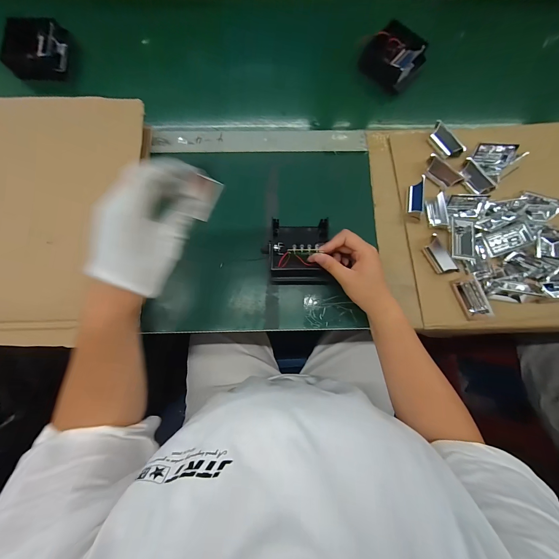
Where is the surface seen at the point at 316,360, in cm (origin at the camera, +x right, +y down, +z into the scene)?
(8.5, 18.5, 62.3)

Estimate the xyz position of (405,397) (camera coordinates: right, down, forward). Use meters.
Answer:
(0.175, 0.163, 0.380)

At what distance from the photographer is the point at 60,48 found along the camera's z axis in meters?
0.510

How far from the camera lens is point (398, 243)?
1.417 feet

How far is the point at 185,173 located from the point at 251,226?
25.7 centimetres

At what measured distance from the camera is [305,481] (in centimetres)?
22.1

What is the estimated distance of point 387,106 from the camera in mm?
1008

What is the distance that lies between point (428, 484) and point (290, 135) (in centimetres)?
49.7

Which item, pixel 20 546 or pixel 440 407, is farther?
pixel 440 407

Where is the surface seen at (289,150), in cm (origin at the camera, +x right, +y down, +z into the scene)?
(1.7, -22.6, 48.0)

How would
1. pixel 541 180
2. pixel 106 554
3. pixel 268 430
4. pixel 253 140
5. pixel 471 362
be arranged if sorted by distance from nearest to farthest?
1. pixel 106 554
2. pixel 268 430
3. pixel 253 140
4. pixel 541 180
5. pixel 471 362

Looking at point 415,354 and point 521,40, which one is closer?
point 415,354

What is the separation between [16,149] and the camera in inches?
18.96

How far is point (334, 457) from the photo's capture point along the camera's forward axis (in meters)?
0.238

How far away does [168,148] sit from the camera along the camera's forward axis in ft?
1.530

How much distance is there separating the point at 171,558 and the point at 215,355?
0.409 m

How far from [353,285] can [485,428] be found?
3.421ft

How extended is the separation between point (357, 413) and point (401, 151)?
0.415 metres

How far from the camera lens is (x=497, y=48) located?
0.778 m

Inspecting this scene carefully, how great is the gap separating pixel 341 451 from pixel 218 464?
0.108 metres

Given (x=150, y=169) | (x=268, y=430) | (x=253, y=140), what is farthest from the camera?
(x=253, y=140)

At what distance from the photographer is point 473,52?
81.4cm

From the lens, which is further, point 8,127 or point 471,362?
point 471,362
